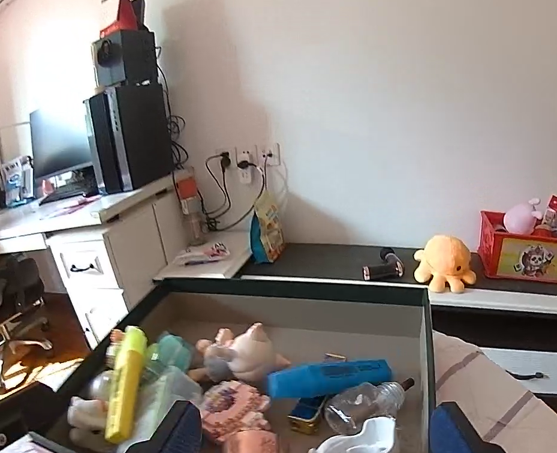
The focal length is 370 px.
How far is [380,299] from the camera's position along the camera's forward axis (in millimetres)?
328

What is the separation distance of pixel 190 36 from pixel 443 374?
1.432 metres

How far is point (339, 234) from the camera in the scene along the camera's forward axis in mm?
1370

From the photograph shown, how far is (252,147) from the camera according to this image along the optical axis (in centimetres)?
136.4

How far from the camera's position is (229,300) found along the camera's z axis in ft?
1.236

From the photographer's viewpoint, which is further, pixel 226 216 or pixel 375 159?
pixel 226 216

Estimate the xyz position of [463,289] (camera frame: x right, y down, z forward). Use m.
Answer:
(0.530, 0.163, 0.960)

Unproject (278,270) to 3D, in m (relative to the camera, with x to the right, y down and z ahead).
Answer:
(0.000, 0.146, 1.215)

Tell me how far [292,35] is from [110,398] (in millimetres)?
1257

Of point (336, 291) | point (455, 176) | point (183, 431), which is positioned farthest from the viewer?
point (455, 176)

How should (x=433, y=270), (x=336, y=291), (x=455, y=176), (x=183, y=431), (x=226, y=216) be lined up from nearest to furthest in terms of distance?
(x=183, y=431)
(x=336, y=291)
(x=433, y=270)
(x=455, y=176)
(x=226, y=216)

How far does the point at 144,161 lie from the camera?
123.8 centimetres

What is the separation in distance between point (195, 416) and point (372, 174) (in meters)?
1.238

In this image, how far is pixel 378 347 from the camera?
32.2 cm

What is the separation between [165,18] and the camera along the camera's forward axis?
129.2 cm

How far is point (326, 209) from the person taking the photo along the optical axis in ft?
4.444

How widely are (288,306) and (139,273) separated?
92.4 centimetres

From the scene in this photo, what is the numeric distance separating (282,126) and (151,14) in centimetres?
77.0

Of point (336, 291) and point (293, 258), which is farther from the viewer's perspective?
point (293, 258)

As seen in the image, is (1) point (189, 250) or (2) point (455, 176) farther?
(1) point (189, 250)

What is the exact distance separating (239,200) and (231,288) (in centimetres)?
107.1

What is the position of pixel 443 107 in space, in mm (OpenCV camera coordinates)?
(531, -426, 1110)

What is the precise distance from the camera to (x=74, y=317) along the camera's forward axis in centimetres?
186.9
